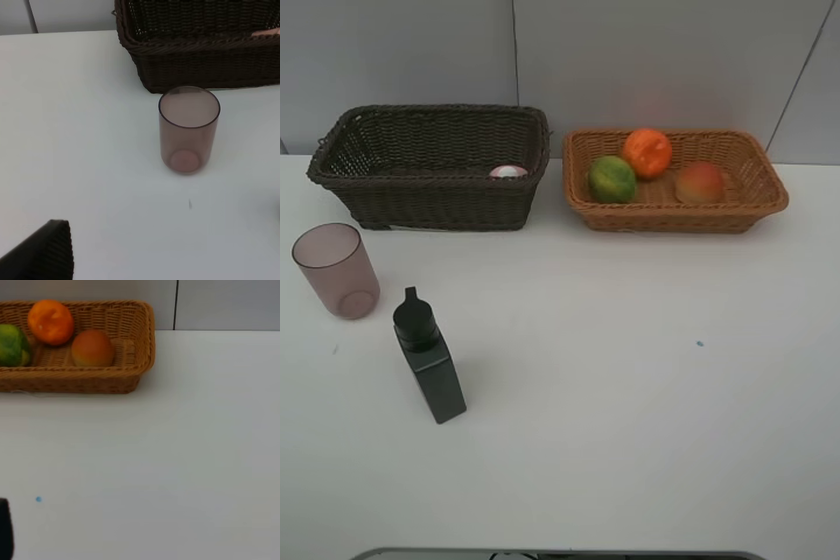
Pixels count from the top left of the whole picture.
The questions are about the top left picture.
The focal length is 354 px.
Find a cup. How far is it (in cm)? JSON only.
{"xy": [188, 131], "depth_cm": 38.0}
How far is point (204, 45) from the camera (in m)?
0.466
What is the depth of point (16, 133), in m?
0.495
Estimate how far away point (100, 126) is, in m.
0.508
